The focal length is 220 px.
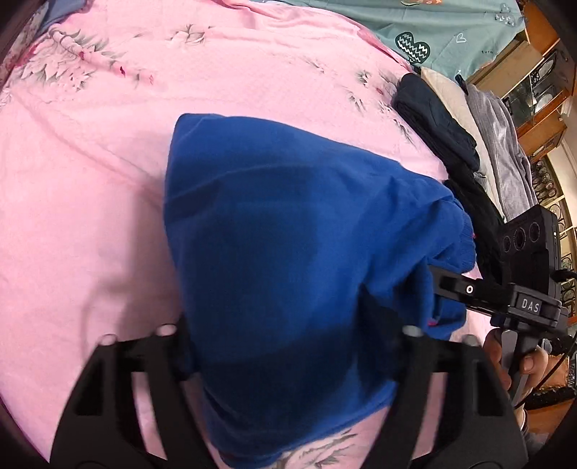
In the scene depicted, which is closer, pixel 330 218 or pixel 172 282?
pixel 330 218

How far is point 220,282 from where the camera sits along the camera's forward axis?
0.265 ft

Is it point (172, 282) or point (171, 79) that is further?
point (171, 79)

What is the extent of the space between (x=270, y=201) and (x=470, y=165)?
1.462 feet

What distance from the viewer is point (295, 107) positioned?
7.97 inches

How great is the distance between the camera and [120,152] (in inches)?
4.67

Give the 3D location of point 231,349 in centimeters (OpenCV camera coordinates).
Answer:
(-2.2, 4.6, 7.5)

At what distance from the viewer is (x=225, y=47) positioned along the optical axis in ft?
0.619

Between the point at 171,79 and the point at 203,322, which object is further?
the point at 171,79

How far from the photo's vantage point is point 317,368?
7.8 cm

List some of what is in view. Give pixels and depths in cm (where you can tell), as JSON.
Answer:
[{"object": "pink bedsheet", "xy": [90, 217]}, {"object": "folded blue pants", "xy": [289, 253], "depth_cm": 8.1}]

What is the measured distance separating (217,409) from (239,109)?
8.41 inches

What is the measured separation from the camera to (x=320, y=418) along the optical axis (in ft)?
0.225

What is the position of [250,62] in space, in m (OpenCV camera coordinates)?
(-0.043, -0.190, 0.197)

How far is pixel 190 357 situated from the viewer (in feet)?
0.227

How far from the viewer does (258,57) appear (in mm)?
205

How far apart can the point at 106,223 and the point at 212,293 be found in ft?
0.298

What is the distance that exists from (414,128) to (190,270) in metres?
0.403
